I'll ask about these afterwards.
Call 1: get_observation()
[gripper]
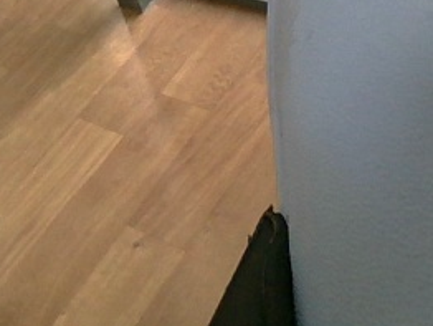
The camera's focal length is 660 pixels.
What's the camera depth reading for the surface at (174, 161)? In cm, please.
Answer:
98.4 cm
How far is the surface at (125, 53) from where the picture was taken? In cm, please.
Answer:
116.3 cm
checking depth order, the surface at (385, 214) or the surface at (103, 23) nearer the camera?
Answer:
The surface at (385, 214)
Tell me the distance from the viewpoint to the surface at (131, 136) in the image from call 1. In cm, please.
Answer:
103.6 cm
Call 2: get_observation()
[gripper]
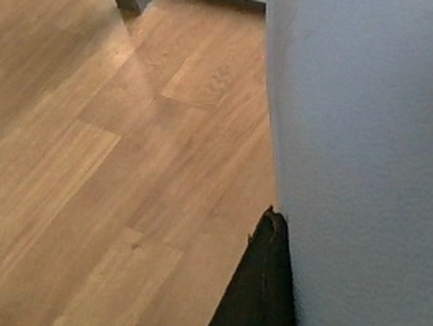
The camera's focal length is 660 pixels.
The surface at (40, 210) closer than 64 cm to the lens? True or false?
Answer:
False
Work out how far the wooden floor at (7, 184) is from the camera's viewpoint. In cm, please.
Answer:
103.5 cm
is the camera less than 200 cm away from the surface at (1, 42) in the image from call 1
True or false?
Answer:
True
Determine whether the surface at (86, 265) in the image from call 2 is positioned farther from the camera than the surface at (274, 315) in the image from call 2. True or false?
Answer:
True
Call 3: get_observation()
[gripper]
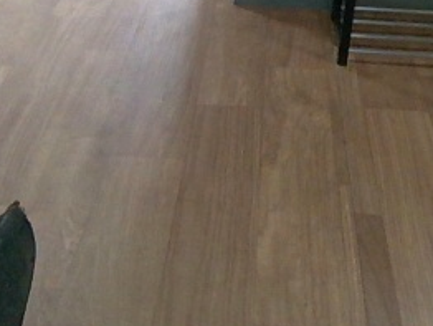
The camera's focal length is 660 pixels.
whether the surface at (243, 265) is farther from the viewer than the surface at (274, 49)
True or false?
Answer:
False
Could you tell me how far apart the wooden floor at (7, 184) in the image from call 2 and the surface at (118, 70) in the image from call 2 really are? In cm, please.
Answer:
26.9 cm
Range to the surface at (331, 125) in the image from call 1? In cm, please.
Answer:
7.8 cm
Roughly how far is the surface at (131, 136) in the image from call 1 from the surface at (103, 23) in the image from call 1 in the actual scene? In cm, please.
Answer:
29.4 cm
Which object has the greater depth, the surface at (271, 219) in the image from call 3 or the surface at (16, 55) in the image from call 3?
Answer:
The surface at (16, 55) in the image from call 3
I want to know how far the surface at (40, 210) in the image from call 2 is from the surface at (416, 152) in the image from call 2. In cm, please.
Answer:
95.8 cm
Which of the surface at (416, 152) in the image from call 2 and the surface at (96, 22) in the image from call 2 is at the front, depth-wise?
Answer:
The surface at (416, 152) in the image from call 2
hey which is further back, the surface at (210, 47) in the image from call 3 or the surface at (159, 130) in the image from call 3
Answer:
The surface at (210, 47) in the image from call 3
